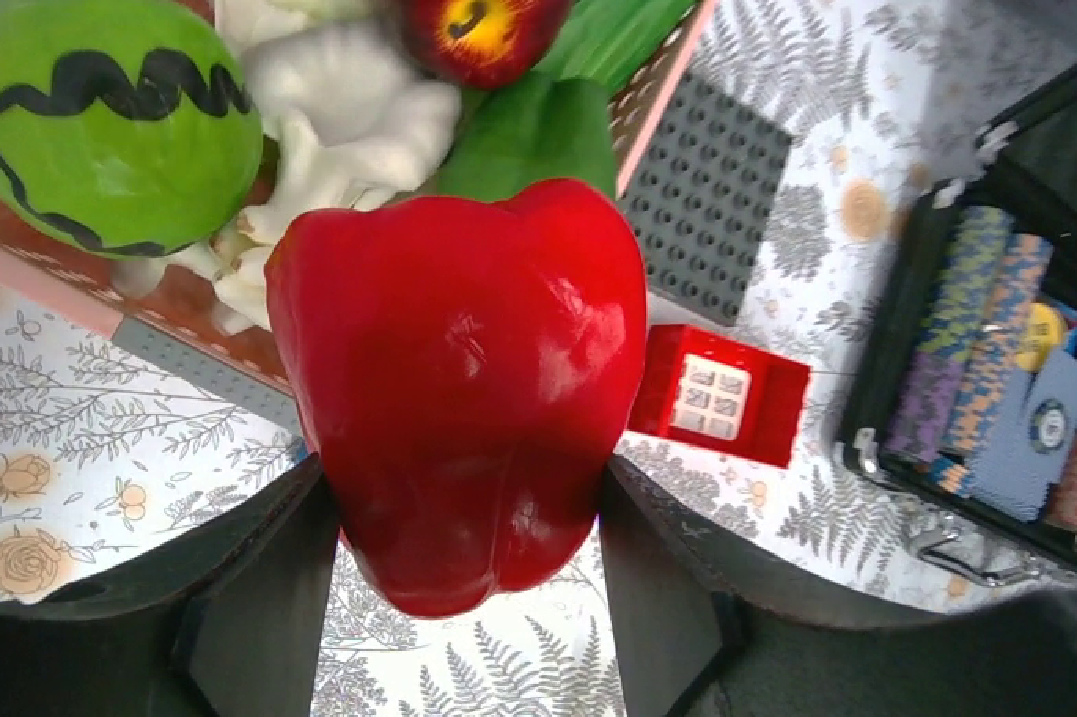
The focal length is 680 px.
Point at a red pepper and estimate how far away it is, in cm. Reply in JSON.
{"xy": [458, 305], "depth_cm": 11.0}
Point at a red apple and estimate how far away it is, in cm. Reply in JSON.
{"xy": [477, 40], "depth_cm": 21.9}
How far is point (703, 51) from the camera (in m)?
0.402
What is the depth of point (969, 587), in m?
0.510
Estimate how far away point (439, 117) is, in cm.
23.8
